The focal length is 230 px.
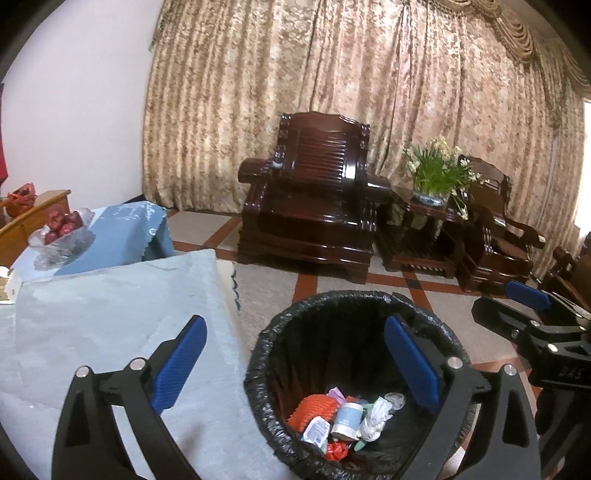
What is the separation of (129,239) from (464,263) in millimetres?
1953

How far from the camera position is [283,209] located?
50.21 inches

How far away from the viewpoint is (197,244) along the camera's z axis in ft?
5.063

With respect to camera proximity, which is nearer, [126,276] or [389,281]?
[126,276]

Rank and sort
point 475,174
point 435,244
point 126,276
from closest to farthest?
1. point 126,276
2. point 475,174
3. point 435,244

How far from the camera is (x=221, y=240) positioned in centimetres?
162.3

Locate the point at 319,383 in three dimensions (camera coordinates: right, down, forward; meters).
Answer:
(0.053, 0.288, 0.433)

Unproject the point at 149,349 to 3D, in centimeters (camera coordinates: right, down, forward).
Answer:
(-21.7, 14.5, 26.3)

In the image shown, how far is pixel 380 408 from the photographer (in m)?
0.324

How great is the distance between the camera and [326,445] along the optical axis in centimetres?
31.3

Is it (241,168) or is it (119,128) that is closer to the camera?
(241,168)

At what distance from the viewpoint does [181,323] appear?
0.315 meters

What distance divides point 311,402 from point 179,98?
244.7 cm

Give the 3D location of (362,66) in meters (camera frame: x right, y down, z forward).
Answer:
(0.557, -1.548, 1.360)

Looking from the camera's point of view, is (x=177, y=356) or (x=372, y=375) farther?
(x=372, y=375)

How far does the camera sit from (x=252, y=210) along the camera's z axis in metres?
1.235

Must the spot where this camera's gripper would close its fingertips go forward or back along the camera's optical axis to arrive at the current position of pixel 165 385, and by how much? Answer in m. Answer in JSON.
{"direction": "back", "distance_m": 0.065}

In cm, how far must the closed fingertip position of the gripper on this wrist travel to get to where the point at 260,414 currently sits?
15.8

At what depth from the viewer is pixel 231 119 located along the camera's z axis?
1.726m

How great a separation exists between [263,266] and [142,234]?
31.27 inches

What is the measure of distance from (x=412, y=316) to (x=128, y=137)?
2.569 m

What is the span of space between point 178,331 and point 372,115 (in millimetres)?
1951

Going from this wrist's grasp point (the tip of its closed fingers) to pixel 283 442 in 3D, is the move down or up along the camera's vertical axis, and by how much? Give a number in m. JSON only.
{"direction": "down", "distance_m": 0.157}

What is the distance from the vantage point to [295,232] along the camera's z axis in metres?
1.246

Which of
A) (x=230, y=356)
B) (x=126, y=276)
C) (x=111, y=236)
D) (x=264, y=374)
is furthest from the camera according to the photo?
(x=111, y=236)

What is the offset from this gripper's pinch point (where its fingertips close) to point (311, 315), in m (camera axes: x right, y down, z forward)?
(0.026, 0.071, 0.231)

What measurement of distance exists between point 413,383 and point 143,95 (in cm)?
278.0
